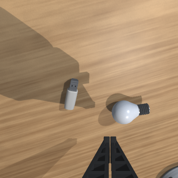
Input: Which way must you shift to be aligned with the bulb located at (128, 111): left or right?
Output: Pretty sure it's right.
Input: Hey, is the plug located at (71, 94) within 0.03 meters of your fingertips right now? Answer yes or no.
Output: No
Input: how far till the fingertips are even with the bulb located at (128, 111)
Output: 0.9 inches or so.
